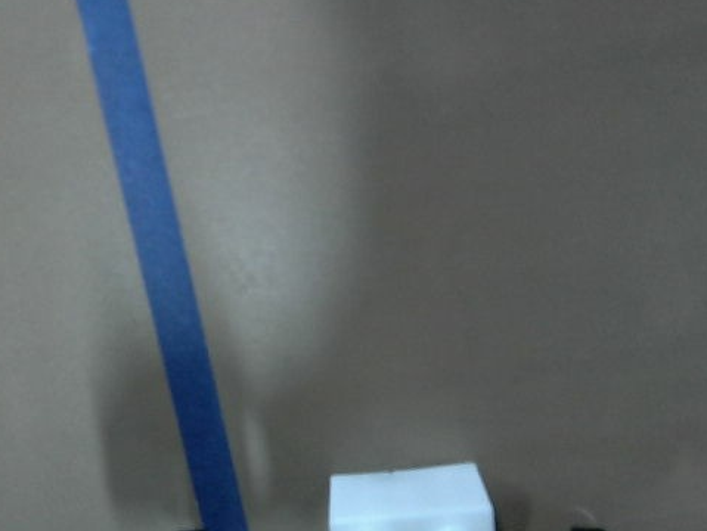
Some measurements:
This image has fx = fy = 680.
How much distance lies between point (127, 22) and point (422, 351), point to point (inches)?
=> 3.6 inches
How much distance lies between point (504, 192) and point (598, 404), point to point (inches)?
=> 2.1 inches
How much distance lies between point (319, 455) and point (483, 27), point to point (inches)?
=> 3.8 inches
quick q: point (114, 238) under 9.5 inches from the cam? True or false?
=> True
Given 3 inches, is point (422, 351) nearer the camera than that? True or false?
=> False
